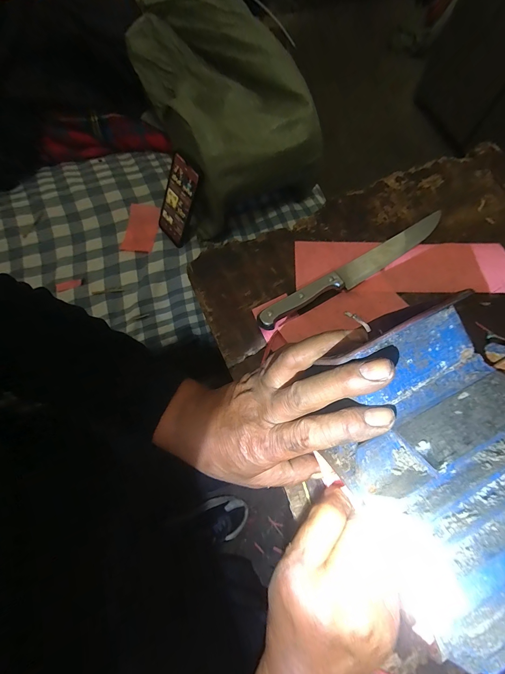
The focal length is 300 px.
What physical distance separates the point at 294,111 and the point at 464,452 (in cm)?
56.7

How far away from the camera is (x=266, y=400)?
22.6 cm

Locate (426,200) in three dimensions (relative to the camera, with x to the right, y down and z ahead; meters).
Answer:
(0.242, -0.190, 0.419)

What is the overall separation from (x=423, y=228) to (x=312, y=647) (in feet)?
1.46

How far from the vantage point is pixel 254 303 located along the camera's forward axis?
0.37 meters

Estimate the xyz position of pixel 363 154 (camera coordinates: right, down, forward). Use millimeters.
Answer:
(473, -774, 1277)

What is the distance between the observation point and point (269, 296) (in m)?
0.37

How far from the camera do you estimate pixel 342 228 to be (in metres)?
0.40

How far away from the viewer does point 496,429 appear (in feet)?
0.54

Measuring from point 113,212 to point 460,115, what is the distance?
52.29 inches

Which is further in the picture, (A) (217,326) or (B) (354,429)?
(A) (217,326)

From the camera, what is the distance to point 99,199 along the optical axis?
661 millimetres

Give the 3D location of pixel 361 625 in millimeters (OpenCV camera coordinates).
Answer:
(66, 176, 184)

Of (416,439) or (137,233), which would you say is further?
(137,233)

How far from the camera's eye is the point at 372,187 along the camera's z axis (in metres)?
0.42

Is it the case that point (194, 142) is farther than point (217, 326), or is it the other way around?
point (194, 142)

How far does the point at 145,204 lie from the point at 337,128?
1.00m

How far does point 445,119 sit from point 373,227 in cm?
119.9

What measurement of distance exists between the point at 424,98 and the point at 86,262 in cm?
137.7

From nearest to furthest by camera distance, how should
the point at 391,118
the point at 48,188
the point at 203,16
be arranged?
the point at 203,16, the point at 48,188, the point at 391,118

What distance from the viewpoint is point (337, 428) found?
0.18 m

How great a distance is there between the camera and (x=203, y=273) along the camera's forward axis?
380 millimetres

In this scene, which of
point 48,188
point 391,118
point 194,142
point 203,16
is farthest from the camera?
point 391,118
